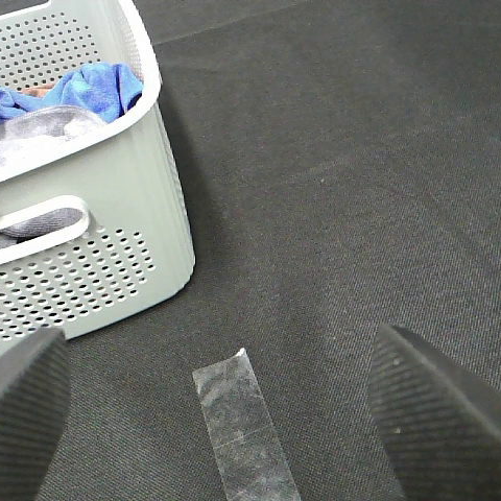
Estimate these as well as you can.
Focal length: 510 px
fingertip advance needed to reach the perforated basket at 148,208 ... 24.0 cm.
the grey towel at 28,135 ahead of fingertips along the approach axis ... 40.5 cm.
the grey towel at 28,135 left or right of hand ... Left.
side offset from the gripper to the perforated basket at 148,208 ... Left by 4.6 cm.
